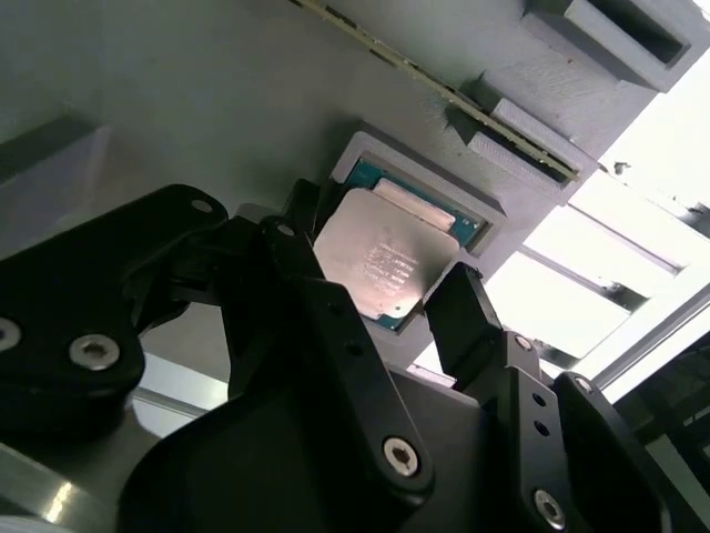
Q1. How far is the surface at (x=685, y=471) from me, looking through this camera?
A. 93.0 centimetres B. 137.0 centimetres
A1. B

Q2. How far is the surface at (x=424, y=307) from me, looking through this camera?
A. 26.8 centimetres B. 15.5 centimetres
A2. B

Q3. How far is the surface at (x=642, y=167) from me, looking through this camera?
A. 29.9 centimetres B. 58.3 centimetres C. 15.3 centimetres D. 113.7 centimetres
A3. C

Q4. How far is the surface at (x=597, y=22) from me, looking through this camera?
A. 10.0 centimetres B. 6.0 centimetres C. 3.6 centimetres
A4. A

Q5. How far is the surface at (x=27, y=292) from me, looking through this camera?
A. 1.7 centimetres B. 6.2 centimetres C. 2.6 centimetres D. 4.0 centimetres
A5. B

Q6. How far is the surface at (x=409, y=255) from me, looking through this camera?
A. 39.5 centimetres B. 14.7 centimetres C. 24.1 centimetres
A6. B

